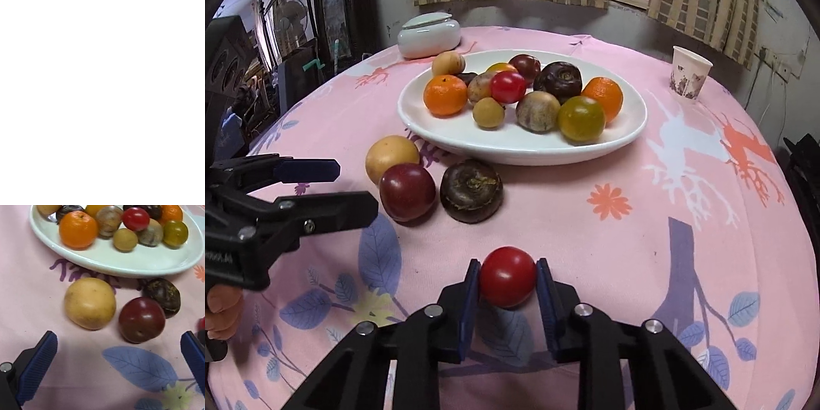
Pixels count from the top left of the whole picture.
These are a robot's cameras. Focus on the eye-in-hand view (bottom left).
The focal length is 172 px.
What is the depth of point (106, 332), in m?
0.15
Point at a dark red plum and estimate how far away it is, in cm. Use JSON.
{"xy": [141, 319], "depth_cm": 13.0}
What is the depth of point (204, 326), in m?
0.16
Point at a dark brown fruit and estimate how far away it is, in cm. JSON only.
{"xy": [162, 296], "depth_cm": 16.2}
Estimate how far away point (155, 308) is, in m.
0.14
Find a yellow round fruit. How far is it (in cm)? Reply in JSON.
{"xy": [89, 303], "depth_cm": 13.2}
